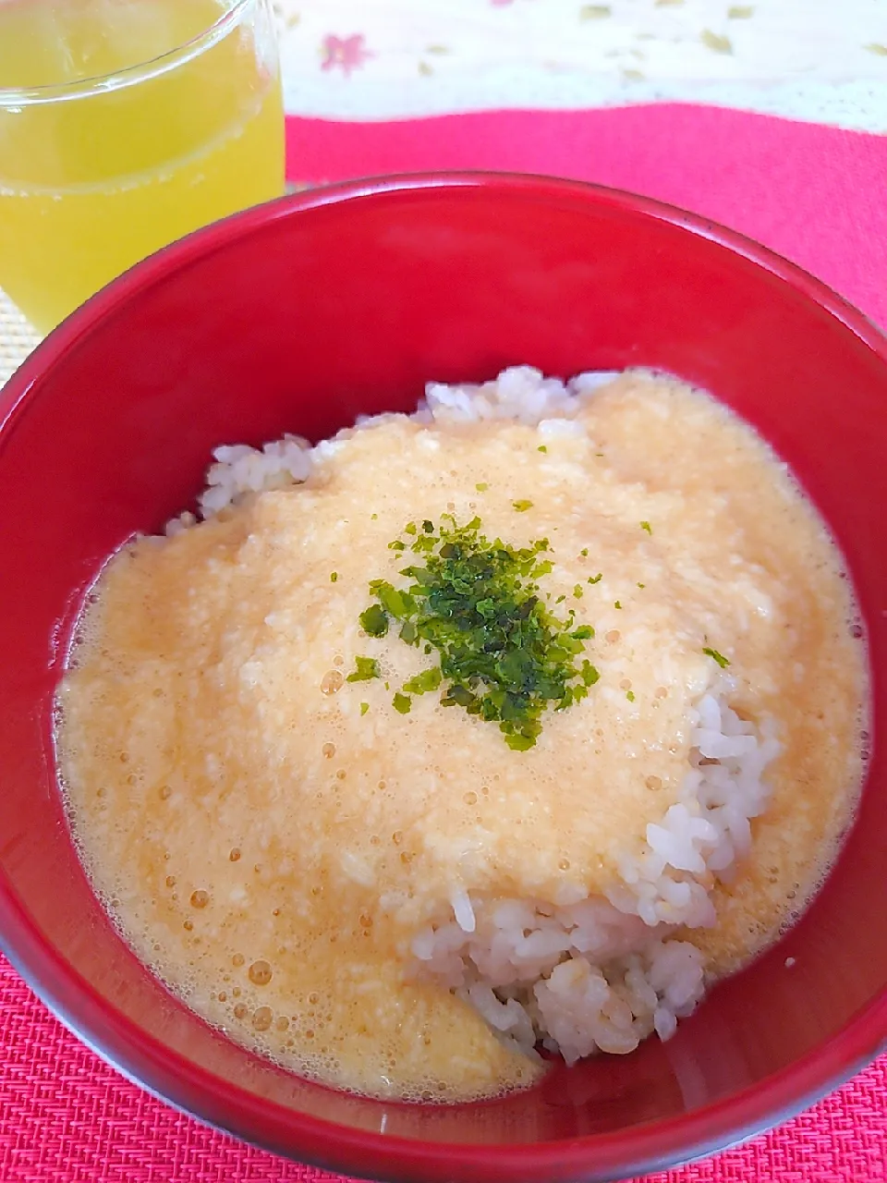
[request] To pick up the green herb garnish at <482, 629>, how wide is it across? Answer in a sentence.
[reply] A grasp on the green herb garnish at <482, 629> requires a jaw opening of about 2.9 centimetres.
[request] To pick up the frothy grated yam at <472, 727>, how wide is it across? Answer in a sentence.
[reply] A grasp on the frothy grated yam at <472, 727> requires a jaw opening of about 10.9 centimetres.
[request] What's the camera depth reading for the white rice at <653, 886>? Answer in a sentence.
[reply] The picture puts the white rice at <653, 886> at a depth of 17.9 centimetres.
